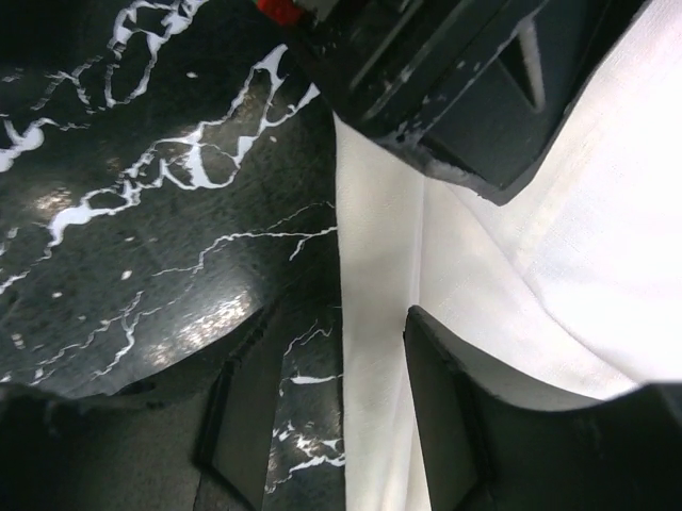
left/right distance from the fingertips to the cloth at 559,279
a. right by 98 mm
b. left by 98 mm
a. right by 98 mm
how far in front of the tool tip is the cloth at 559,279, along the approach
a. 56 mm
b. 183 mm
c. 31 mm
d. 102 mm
c. 31 mm
